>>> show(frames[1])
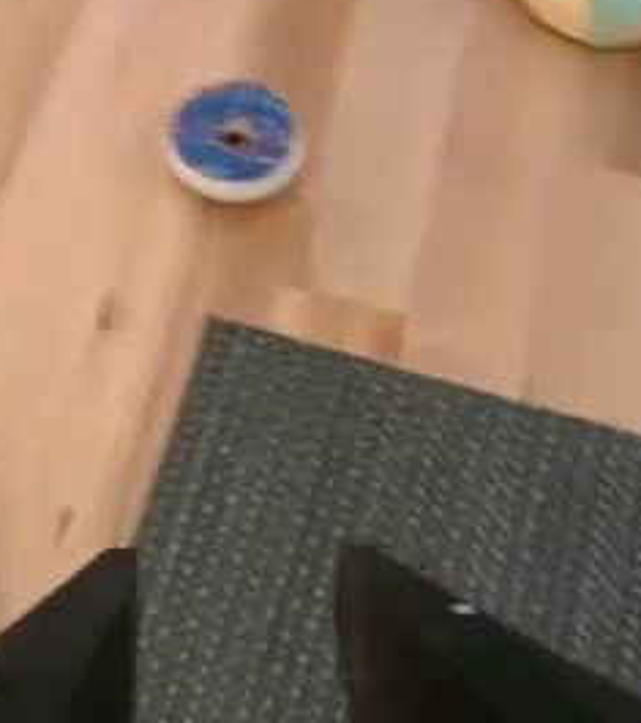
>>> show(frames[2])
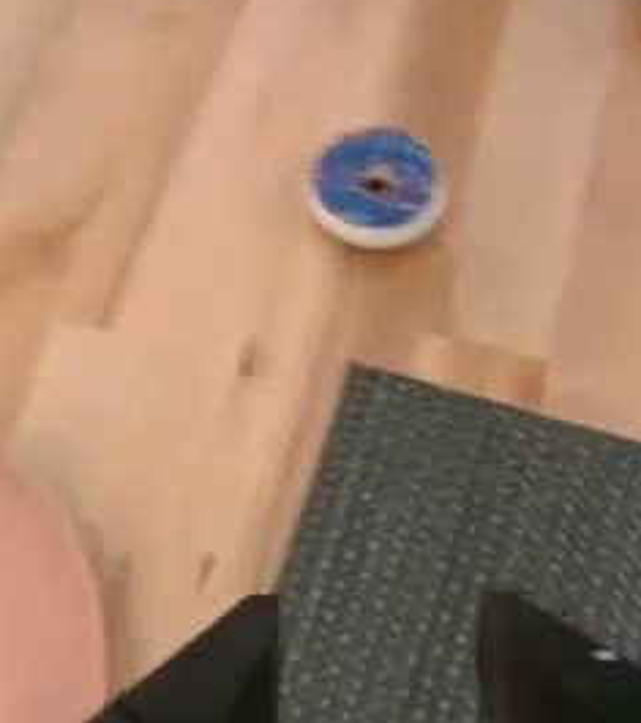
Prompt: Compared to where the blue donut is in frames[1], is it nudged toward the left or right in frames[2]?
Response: Right.

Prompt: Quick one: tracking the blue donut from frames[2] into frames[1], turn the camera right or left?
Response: Left.

